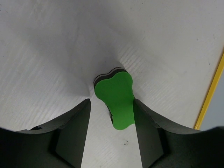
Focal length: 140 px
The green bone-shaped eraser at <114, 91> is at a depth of 14.1 centimeters.
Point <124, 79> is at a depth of 13.8 centimeters.
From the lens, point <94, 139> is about 18.9 centimeters away.
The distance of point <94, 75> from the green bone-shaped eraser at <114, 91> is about 2.8 centimeters.
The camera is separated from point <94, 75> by 14.6 centimeters.
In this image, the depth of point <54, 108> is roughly 15.6 centimeters.
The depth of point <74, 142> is 9.1 centimeters.
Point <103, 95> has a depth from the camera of 14.2 centimeters.
